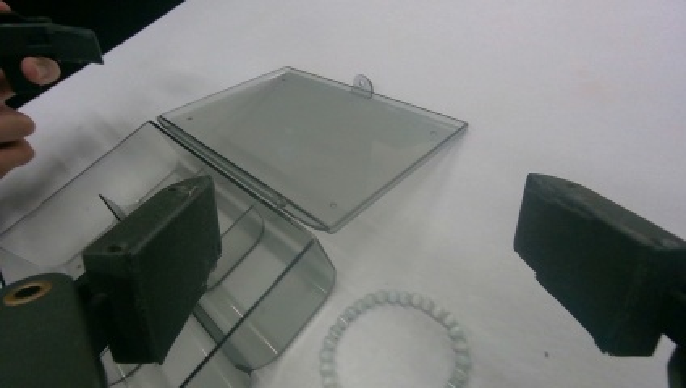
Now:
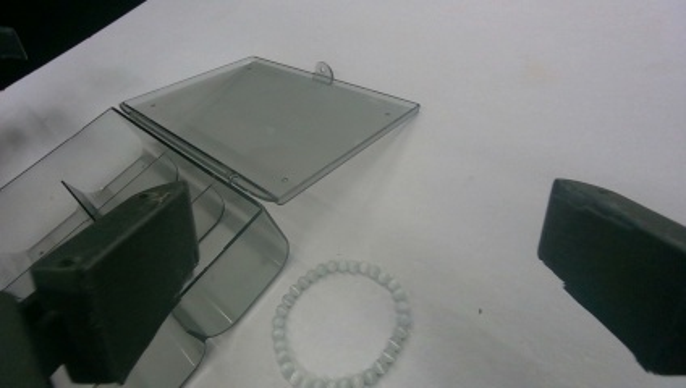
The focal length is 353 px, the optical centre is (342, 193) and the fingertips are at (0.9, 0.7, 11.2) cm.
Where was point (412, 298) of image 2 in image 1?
[470, 336]
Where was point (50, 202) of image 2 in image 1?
[87, 214]
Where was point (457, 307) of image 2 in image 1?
[520, 349]
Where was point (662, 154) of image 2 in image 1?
out of view
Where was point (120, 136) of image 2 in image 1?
[157, 150]
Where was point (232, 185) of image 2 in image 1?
[279, 210]
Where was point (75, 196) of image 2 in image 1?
[111, 209]
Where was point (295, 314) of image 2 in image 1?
[343, 347]
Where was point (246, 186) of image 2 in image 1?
[295, 213]
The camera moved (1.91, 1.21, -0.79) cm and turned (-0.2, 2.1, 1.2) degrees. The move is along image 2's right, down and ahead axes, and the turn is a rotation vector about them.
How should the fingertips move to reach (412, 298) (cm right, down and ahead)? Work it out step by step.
Same point in image 1: (470, 336)
Lens distortion: small
With the camera's turn undone = (470, 336) rotated by (0.2, -2.1, -1.2) degrees = (458, 330)
Parallax in x = 458 - 412 = 46 px
Pixels from centre = 458 - 342 = 116 px
Depth = (focal length × move right - pixels from centre × move ahead) / parallax = (353 × 1.91 - 116 × (-0.79)) / 46 = (674.23 - (-91.64)) / 46 = 765.87 / 46 = 16.6 cm
Right of the camera = (x - centre x) × depth / focal length = (412 - 342) × 16.6 / 353 = 3.3 cm
Down from the camera = (y - centre y) × depth / focal length = (298 - 193) × 16.6 / 353 = 4.9 cm
Offset = (right, down, depth) - fingertips = (3.3, 4.9, 16.6) - (0.9, 0.7, 11.2) = (2.4, 4.2, 5.4) cm
If I closed now, would that point be between the fingertips? no
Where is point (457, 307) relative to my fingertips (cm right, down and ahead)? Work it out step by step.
Same point in image 1: (520, 349)
Lens distortion: small
With the camera's turn undone = (520, 349) rotated by (0.2, -2.1, -1.2) degrees = (507, 341)
Parallax in x = 507 - 457 = 50 px
Pixels from centre = 507 - 342 = 165 px
Depth = (focal length × move right - pixels from centre × move ahead) / parallax = (353 × 1.91 - 165 × (-0.79)) / 50 = (674.23 - (-130.35)) / 50 = 804.58 / 50 = 16.1 cm
Right of the camera = (x - centre x) × depth / focal length = (457 - 342) × 16.1 / 353 = 5.2 cm
Down from the camera = (y - centre y) × depth / focal length = (307 - 193) × 16.1 / 353 = 5.2 cm
Offset = (right, down, depth) - fingertips = (5.2, 5.2, 16.1) - (0.9, 0.7, 11.2) = (4.3, 4.5, 4.9) cm
If I closed now, would that point be between the fingertips? no
